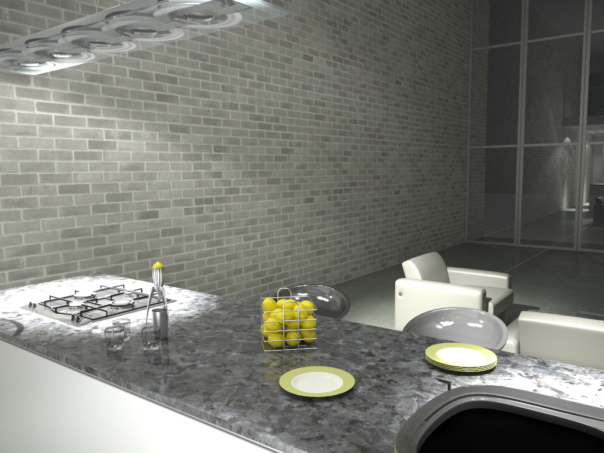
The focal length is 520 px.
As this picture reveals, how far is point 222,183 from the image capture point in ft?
17.7

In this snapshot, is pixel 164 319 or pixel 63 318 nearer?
pixel 164 319

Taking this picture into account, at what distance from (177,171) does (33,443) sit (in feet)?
10.7

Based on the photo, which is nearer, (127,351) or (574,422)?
(574,422)

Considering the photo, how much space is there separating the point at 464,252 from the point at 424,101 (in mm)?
2926

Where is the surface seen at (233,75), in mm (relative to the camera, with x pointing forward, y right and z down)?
(5429, -713, -1564)

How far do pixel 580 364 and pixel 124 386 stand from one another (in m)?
2.67

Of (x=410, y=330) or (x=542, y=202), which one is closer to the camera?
(x=410, y=330)

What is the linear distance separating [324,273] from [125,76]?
3663 millimetres

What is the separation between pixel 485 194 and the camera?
10814 millimetres

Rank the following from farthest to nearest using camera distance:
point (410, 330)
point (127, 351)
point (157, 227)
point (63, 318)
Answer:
point (157, 227) → point (410, 330) → point (63, 318) → point (127, 351)

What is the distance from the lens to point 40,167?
390 centimetres

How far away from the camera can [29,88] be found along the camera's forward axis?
3.80 meters

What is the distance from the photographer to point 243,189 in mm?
5654

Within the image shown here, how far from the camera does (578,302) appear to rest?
20.3 ft

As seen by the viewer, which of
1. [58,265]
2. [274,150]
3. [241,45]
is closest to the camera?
[58,265]

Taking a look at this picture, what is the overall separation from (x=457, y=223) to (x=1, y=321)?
9709mm

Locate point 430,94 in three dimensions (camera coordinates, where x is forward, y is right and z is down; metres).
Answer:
(9.36, 2.30, -2.37)

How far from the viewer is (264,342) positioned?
1.88m

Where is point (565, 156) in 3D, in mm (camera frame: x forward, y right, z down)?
(9845, 4957, -1327)

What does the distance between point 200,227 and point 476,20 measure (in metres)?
8.20

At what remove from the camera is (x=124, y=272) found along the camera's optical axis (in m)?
4.52

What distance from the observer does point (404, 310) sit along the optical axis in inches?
196
